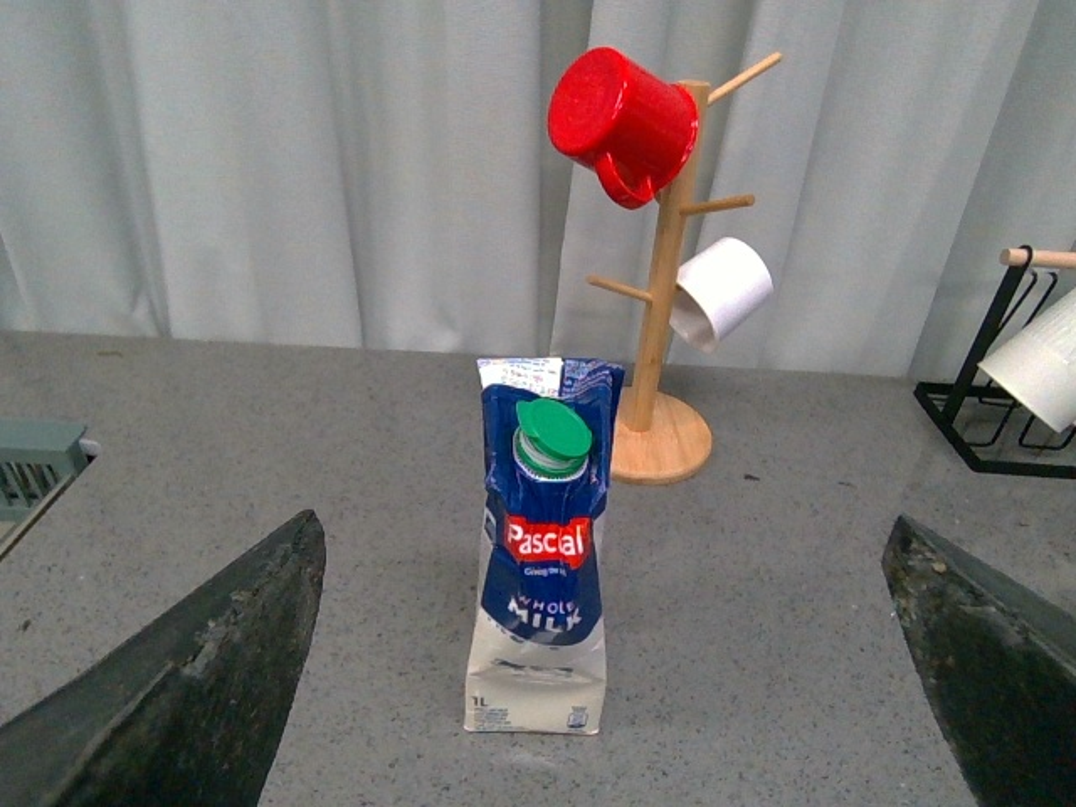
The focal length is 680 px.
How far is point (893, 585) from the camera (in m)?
0.098
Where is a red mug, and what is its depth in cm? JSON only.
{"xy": [622, 121], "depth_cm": 38.2}
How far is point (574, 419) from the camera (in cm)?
27.6
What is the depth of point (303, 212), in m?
0.631
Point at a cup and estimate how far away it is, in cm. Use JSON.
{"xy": [723, 284], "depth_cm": 51.1}
